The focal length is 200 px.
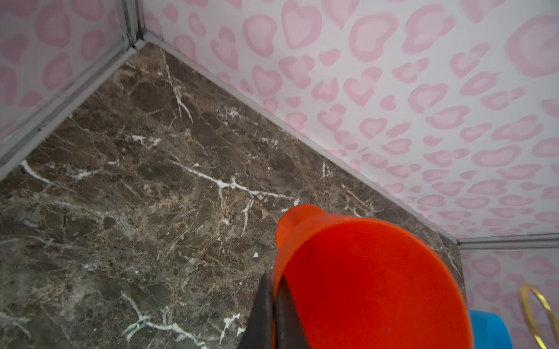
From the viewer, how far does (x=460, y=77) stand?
1.106ft

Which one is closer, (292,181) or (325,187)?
(292,181)

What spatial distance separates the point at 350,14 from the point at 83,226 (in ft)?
1.64

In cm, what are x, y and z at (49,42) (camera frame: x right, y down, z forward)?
(-34.4, -19.1, 30.2)

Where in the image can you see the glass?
[362,272]

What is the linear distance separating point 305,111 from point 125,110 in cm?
37.3

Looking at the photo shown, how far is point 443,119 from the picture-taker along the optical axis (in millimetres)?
403

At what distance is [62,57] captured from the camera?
0.33 m

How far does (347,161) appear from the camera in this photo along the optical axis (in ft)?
1.90

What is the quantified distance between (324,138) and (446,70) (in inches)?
10.50

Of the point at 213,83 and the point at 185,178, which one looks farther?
the point at 213,83

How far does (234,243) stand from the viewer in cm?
36.3

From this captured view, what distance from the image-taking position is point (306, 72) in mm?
408

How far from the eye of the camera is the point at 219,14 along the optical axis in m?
0.37

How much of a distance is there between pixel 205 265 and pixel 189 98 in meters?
0.31

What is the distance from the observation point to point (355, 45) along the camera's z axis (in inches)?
13.55

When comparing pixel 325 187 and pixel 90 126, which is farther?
pixel 325 187

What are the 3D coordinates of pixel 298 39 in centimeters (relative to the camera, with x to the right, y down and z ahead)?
(4.9, -23.4, 36.1)
